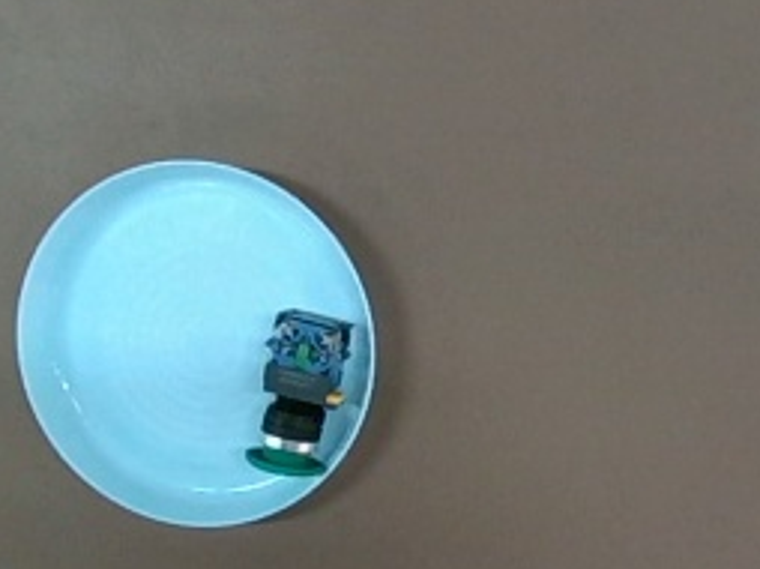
[request] The light blue plate — how wide is it in reality in cm? Digits only.
[reply] 18.1
